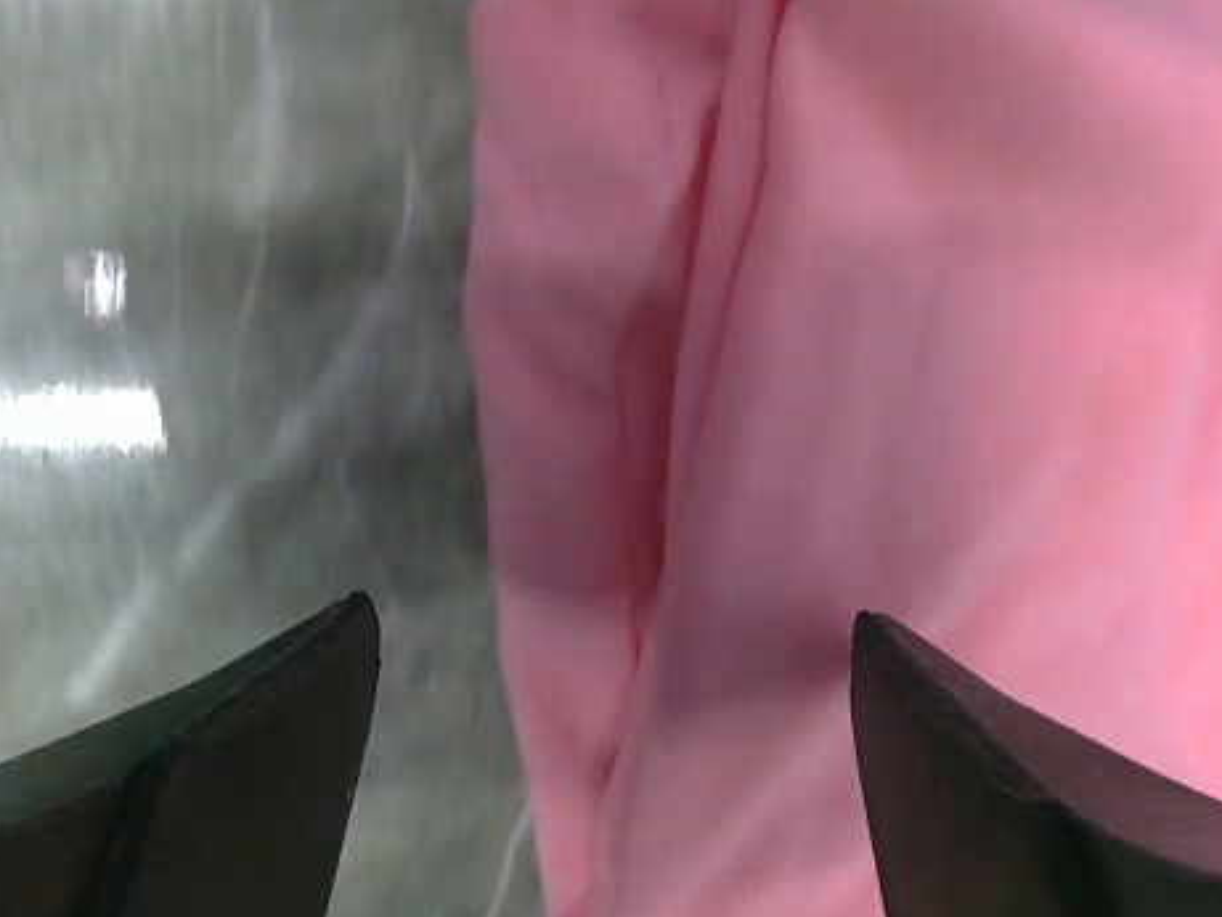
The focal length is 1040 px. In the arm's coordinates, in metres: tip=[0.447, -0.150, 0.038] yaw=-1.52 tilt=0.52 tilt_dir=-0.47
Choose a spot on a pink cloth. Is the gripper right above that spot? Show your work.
Pink cloth: at (995, 263)
Going straight down, the gripper lands at: (589, 579)
Error right in the picture ≈ 0.056 m
Error up in the picture ≈ 0.049 m
Picture right, in the arm's axes = (cos(yaw), sin(yaw)) = (cos(-1.52), sin(-1.52)) = (0.051, -0.999)
Picture up, in the arm's axes = (-sin(yaw), cos(yaw)) = (0.999, 0.051)
Move = error right * picture right + error up * picture up = 0.056 * (0.051, -0.999) + 0.049 * (0.999, 0.051) = (0.052, -0.053) m
Target = tip + move = (0.447, -0.150) + (0.052, -0.053) = (0.499, -0.203) m
Distance to move = sqrt(0.052^2 + (-0.053)^2) = 0.074 m
Lined up (within 0.02 m)? 0.074 >= 0.02, so no
